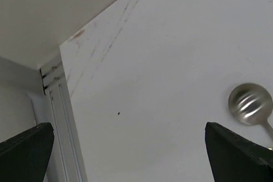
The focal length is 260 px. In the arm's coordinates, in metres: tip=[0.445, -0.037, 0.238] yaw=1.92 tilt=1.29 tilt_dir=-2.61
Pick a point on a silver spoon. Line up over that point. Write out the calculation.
Silver spoon: at (249, 103)
Spot straight below the gripper: (224, 162)
Offset right in the picture ~ 0.043 m
Offset up in the picture ~ 0.063 m
Picture right, in the arm's axes = (cos(yaw), sin(yaw)) = (cos(1.92), sin(1.92)) = (-0.342, 0.940)
Picture up, in the arm's axes = (-sin(yaw), cos(yaw)) = (-0.940, -0.342)
Move = offset right * picture right + offset up * picture up = 0.043 * (-0.342, 0.940) + 0.063 * (-0.940, -0.342) = (-0.074, 0.019) m
Goal = tip + move = (0.445, -0.037) + (-0.074, 0.019) = (0.371, -0.018) m
Length of the move = sqrt((-0.074)**2 + 0.019**2) = 0.076 m
Already lined up (within 0.02 m)? 0.076 >= 0.02, so no
